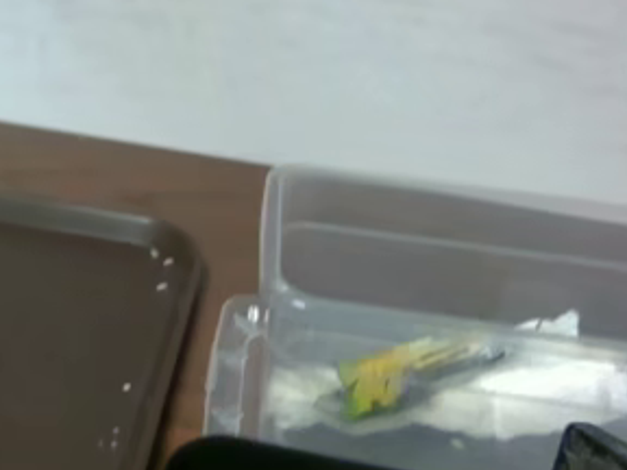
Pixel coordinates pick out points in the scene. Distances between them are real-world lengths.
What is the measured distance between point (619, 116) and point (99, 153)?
41.5 cm

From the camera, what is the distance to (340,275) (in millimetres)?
393

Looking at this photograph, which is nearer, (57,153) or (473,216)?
(473,216)

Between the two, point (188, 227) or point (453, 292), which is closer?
point (453, 292)

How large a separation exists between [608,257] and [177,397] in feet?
0.782

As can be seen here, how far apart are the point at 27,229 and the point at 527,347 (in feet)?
1.043

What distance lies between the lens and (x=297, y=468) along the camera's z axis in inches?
11.31

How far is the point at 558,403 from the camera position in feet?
1.160

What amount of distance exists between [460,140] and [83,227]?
1.028 feet

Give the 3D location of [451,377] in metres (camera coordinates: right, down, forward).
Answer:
(0.061, 0.064, 0.335)

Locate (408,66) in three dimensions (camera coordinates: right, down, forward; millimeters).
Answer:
(72, -133, 575)

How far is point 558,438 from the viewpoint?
1.145 ft

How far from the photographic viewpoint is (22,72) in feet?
1.925

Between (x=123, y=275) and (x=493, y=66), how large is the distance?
0.329 meters

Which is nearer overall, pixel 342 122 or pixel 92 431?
pixel 92 431

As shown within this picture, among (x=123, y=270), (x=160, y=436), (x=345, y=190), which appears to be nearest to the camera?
(x=160, y=436)

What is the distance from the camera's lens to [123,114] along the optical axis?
1.977ft

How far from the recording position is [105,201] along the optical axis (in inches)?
20.29

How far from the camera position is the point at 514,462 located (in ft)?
1.073

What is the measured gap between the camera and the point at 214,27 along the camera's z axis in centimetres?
56.5

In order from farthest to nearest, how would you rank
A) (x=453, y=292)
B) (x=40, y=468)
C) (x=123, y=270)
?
(x=123, y=270)
(x=453, y=292)
(x=40, y=468)

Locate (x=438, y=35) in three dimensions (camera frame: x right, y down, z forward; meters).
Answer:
(0.093, -0.153, 0.563)

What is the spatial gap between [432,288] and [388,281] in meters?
0.024
